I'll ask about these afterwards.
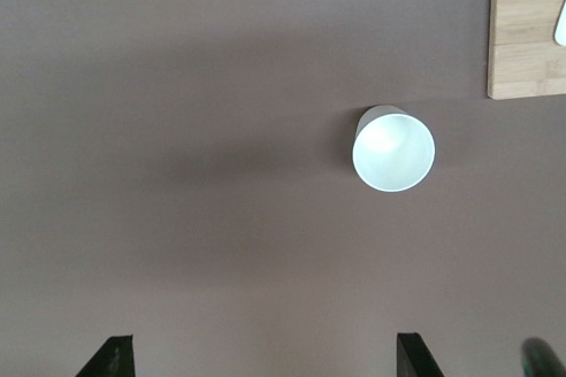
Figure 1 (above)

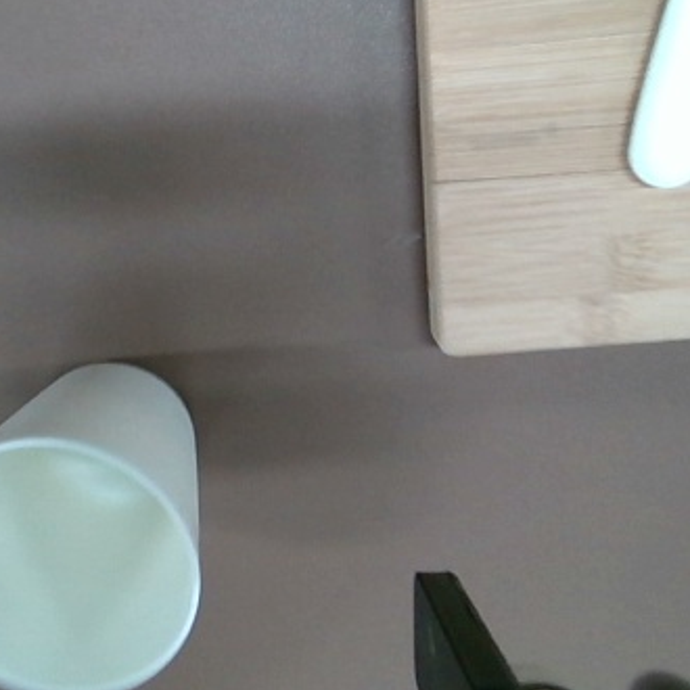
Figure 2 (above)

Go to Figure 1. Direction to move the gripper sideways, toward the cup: right.
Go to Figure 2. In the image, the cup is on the left.
